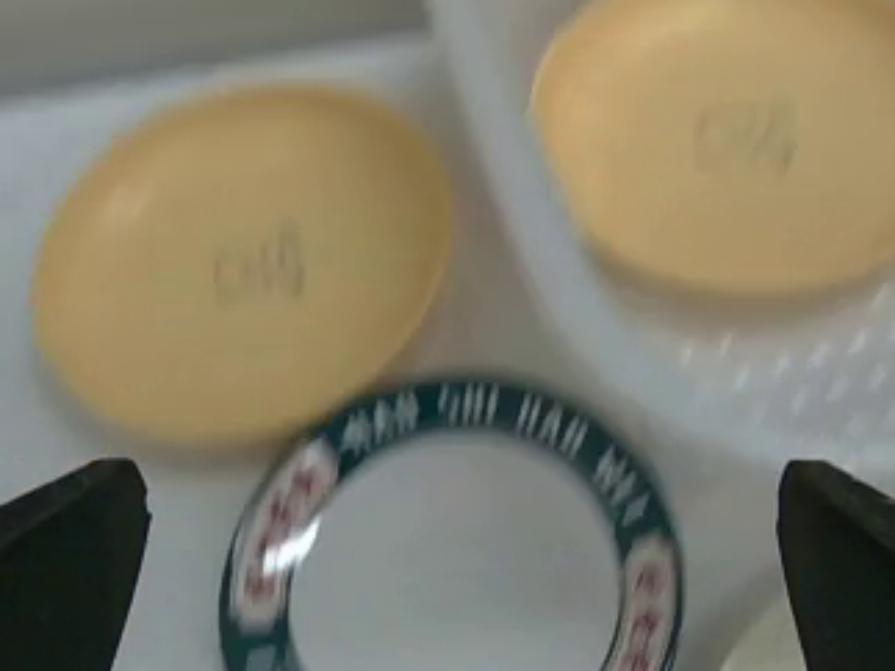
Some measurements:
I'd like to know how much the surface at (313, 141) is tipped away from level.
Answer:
~15 degrees
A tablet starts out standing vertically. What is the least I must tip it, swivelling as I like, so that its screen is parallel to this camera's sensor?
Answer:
~58 degrees
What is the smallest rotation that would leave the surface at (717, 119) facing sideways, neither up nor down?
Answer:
~84 degrees
